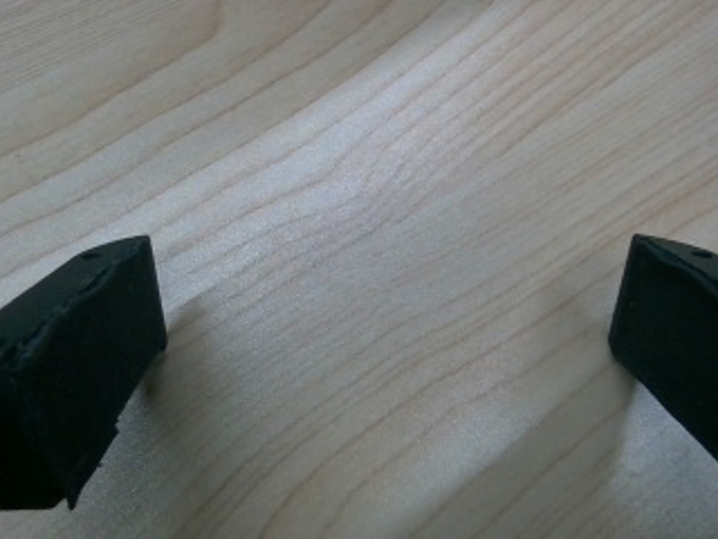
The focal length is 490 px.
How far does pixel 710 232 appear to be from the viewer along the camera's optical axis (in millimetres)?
110

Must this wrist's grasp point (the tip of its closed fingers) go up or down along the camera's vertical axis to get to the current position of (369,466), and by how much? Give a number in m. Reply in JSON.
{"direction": "down", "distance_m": 0.034}

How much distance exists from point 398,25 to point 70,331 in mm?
112

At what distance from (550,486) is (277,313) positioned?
6.2 cm

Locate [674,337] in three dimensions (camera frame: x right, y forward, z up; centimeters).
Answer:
(4.9, 7.5, -1.1)

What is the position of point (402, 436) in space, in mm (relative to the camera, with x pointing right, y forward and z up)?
(8, 92, -32)

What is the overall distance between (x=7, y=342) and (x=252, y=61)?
0.10m

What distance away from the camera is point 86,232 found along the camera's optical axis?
10.8 cm

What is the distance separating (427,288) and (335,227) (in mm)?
24

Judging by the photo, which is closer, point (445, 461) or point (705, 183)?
point (445, 461)

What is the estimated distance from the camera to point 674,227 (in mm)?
110

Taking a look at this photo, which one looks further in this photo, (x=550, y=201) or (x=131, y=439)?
(x=550, y=201)

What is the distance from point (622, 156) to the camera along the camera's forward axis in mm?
118

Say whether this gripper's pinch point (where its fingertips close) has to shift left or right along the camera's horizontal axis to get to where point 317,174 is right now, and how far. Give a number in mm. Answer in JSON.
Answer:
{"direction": "left", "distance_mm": 19}

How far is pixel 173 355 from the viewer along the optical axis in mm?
98

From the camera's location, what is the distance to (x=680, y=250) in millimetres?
77

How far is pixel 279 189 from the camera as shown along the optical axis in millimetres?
112

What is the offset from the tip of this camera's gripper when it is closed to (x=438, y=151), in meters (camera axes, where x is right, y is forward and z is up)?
(0.010, 0.005, 0.030)

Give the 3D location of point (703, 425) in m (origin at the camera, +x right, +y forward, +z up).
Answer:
(0.051, 0.071, -0.023)

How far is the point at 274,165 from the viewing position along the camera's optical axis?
11.5 centimetres

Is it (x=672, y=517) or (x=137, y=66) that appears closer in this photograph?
(x=672, y=517)

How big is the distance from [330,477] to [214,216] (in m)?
0.06

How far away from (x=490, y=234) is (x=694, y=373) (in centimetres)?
4.8

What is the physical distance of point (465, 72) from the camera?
12.6cm

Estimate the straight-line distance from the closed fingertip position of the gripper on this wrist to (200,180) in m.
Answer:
0.05
